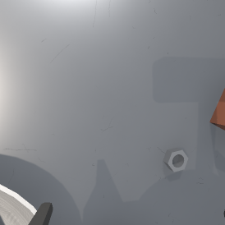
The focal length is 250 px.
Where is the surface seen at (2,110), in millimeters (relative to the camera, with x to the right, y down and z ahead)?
(-84, -2, 193)

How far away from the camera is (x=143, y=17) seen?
216mm

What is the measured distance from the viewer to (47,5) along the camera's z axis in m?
0.194

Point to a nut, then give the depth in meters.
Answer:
[180,161], 0.236 meters

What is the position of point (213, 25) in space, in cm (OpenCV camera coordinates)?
(9.9, -8.5, 23.6)

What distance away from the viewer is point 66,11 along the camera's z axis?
198 mm

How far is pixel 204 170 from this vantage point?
250 mm

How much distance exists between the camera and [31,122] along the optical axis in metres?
0.200

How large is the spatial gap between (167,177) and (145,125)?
0.190 feet

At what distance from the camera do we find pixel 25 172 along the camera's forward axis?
20.2 cm

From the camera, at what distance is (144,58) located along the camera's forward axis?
0.220 meters

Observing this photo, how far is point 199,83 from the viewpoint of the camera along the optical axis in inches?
9.37
